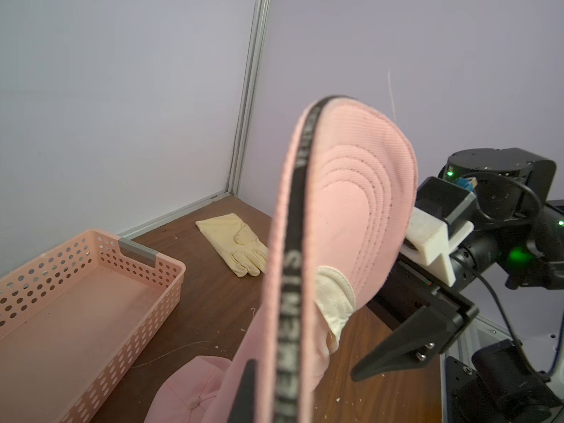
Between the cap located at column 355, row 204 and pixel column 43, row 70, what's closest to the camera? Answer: The cap located at column 355, row 204 is closest.
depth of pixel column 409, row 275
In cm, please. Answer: About 21.0cm.
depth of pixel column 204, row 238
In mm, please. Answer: That's 606mm.
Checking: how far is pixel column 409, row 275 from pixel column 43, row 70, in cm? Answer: 52.8cm or so.
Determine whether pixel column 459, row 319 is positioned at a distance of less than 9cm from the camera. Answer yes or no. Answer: no
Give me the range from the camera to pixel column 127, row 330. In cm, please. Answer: The camera is 36.3cm from pixel column 127, row 330.
